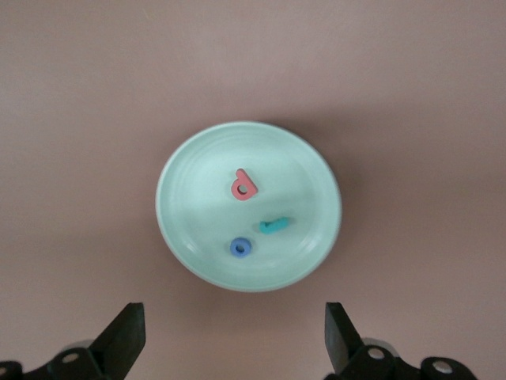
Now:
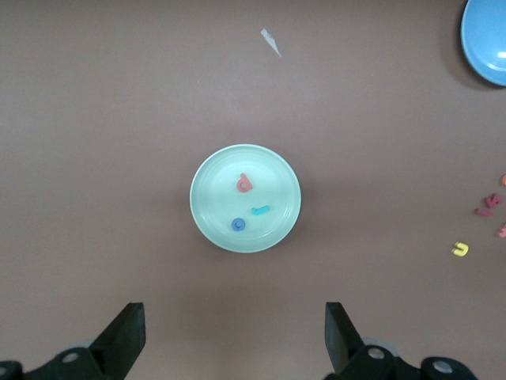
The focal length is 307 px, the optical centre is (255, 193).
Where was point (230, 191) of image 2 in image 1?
[222, 199]
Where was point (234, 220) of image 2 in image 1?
[234, 241]
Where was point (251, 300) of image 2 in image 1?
[271, 345]
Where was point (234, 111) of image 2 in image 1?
[215, 62]
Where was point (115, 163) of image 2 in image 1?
[41, 167]
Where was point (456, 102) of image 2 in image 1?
out of view
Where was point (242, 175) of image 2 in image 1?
[239, 172]
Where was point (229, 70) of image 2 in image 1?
out of view
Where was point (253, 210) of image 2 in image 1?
[262, 225]
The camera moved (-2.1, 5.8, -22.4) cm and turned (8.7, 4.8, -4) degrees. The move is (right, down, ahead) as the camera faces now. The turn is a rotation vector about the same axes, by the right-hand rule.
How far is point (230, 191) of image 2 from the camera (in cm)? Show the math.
Same point in image 1: (222, 199)
Lens distortion: small
Corrected for the turn = (222, 199) rotated by (-8.7, -4.8, 4) degrees = (193, 243)
Disparity in y = 243 - 191 = 52 px
Pixels from centre = 243 - 193 = 50 px
Depth = (focal length * move down - pixels from centre * move ahead) / disparity = (307 * 5.8 - 50 * (-22.4)) / 52 = (1780.6 - (-1120)) / 52 = 2900.6 / 52 = 55.8 cm
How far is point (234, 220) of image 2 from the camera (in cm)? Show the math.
Same point in image 1: (234, 241)
Lens distortion: small
Corrected for the turn = (234, 241) rotated by (-8.7, -4.8, 4) degrees = (202, 288)
Disparity in y = 288 - 220 = 68 px
Pixels from centre = 288 - 193 = 95 px
Depth = (focal length * move down - pixels from centre * move ahead) / disparity = (307 * 5.8 - 95 * (-22.4)) / 68 = (1780.6 - (-2128)) / 68 = 3908.6 / 68 = 57.5 cm
